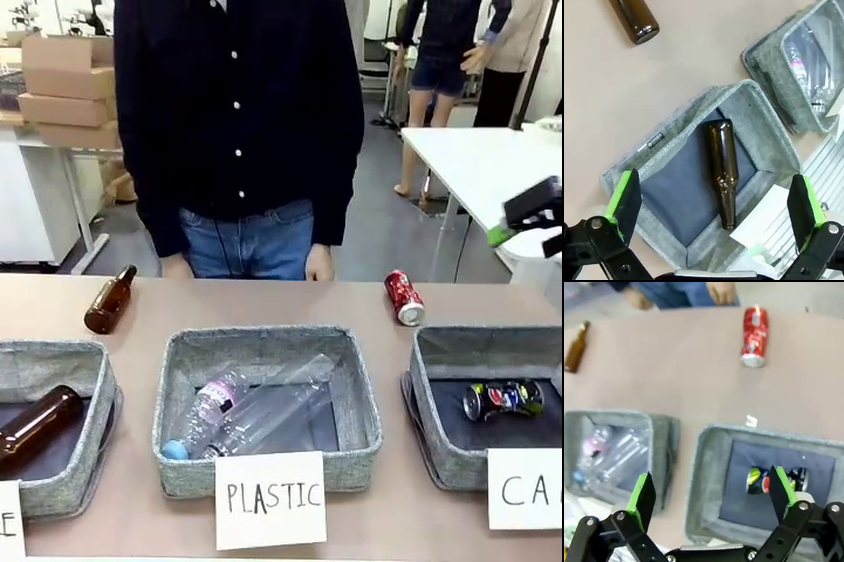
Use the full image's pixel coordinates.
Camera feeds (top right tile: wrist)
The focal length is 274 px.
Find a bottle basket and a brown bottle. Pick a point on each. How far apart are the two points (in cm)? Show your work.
Bottle basket: pixel (645, 166), depth ≈ 34.9 cm
Brown bottle: pixel (721, 170), depth ≈ 46.6 cm
Gap in the image plane ≈ 11.4 cm
Depth gap = 46.6 − 34.9 = 11.7 cm
Straight-line distance = √(gap in the image plane² + depth gap²) = √(11.4² + 11.7²) = 16.3 cm
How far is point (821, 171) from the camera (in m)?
0.82
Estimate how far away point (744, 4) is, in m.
0.59
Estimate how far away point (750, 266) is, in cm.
61.3
